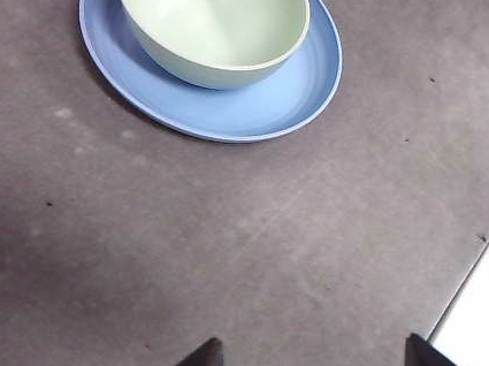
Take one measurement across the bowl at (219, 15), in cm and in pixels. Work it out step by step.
Physical size ≈ 13.2 cm
Opposite edges: (129, 18), (308, 18)
Apparent size = 308 - 129 = 179 px
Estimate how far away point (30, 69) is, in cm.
36.7
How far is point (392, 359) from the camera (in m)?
0.37
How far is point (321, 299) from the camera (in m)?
0.37
